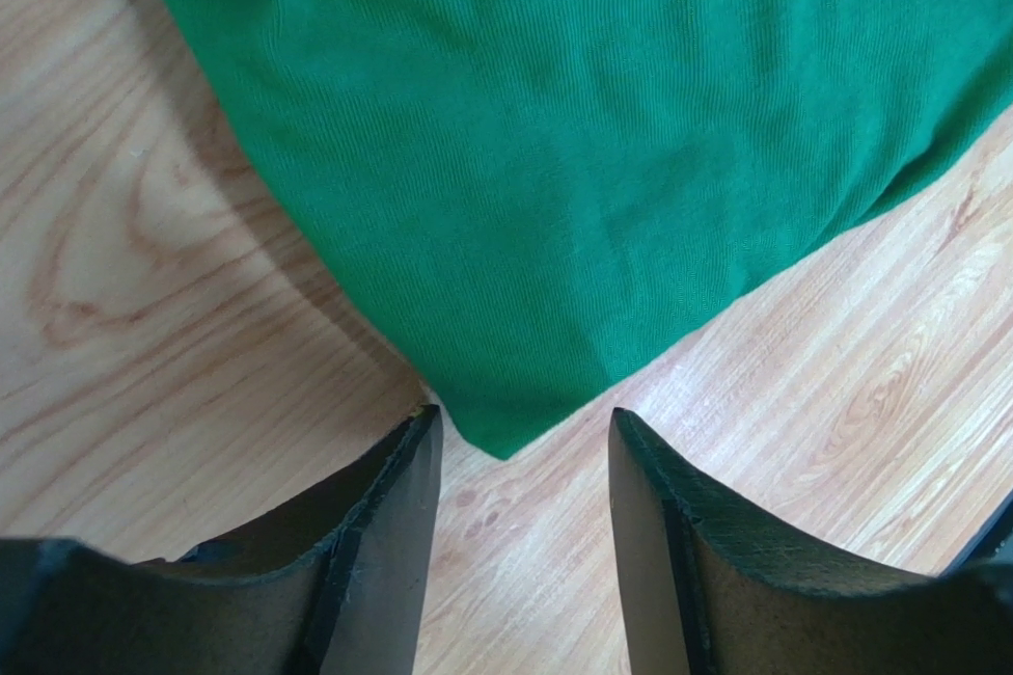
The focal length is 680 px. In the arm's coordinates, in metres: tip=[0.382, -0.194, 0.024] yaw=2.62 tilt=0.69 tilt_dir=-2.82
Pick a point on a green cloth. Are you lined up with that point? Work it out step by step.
Green cloth: pixel (563, 141)
Spot straight below the gripper: (525, 428)
Gap right in the image: about -0.001 m
Gap up in the image: about 0.063 m
Image right, in the arm's axes = (cos(yaw), sin(yaw)) = (cos(2.62), sin(2.62)) = (-0.867, 0.498)
Image up, in the arm's axes = (-sin(yaw), cos(yaw)) = (-0.498, -0.867)
Move = gap right * image right + gap up * image up = -0.001 * (-0.867, 0.498) + 0.063 * (-0.498, -0.867) = (-0.031, -0.055) m
Target = tip + move = (0.382, -0.194) + (-0.031, -0.055) = (0.351, -0.249) m
Distance to move = sqrt((-0.031)^2 + (-0.055)^2) = 0.063 m
Lined up (within 0.02 m)? 0.063 >= 0.02, so no
